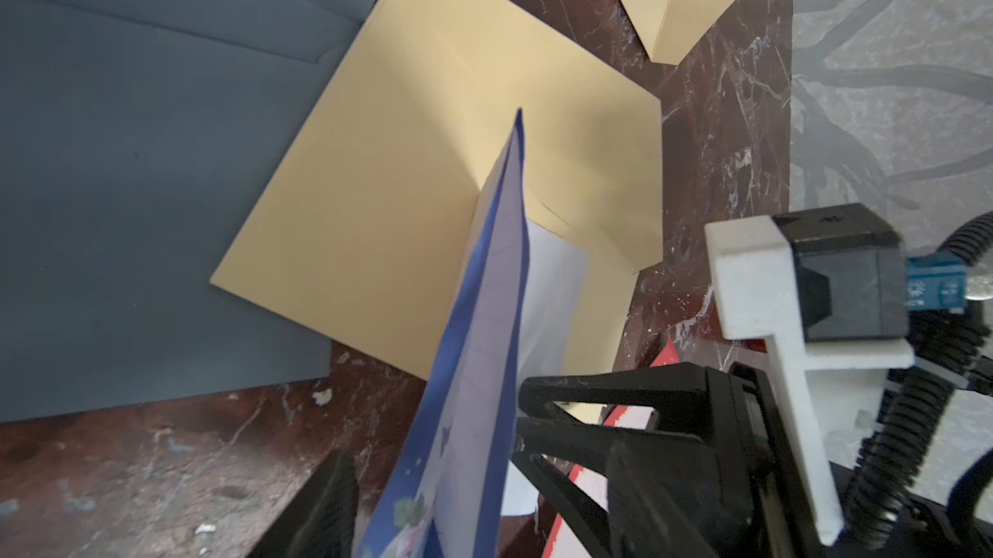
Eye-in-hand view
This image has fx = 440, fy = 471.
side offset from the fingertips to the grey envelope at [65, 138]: left: 9 cm
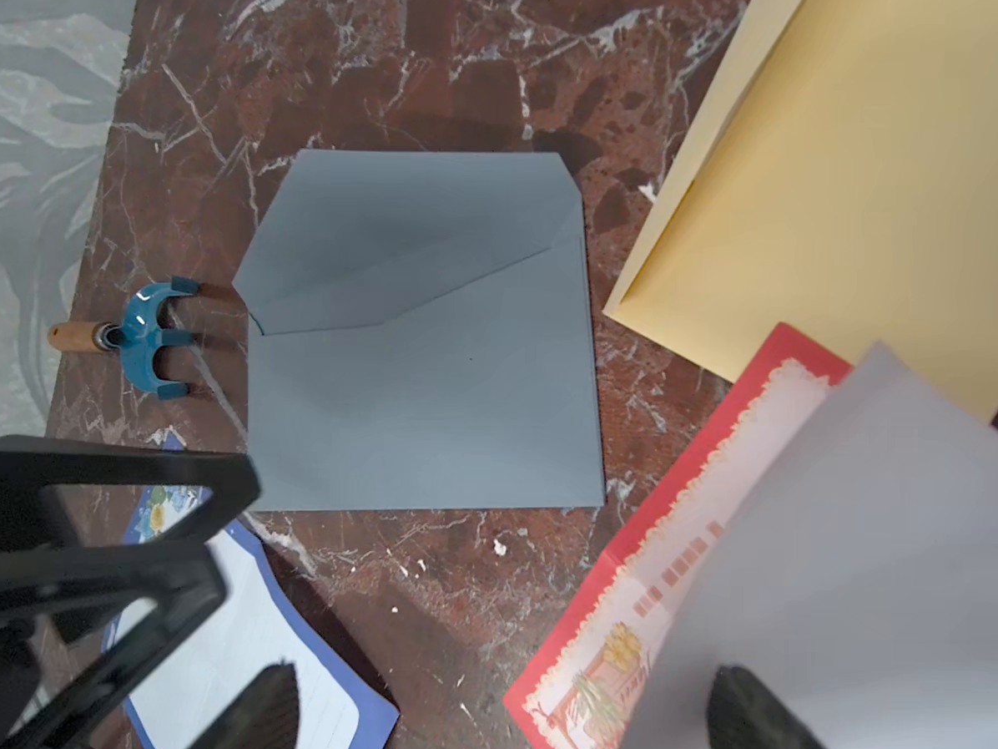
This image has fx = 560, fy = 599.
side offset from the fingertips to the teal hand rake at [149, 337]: left: 25 cm
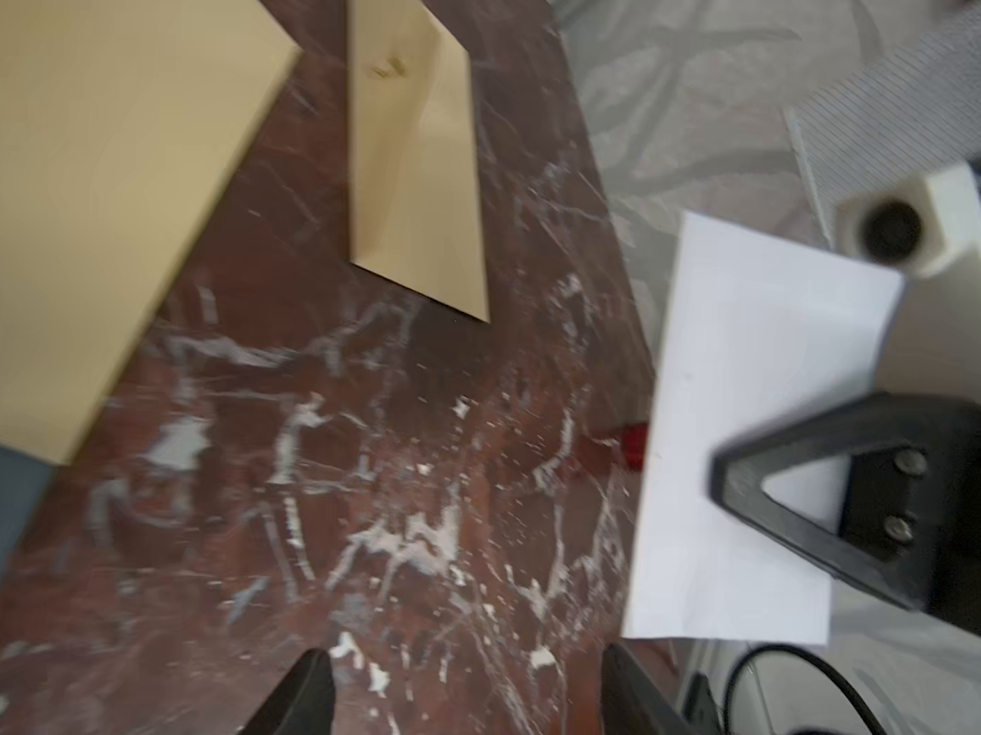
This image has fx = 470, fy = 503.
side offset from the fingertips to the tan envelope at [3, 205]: left: 14 cm
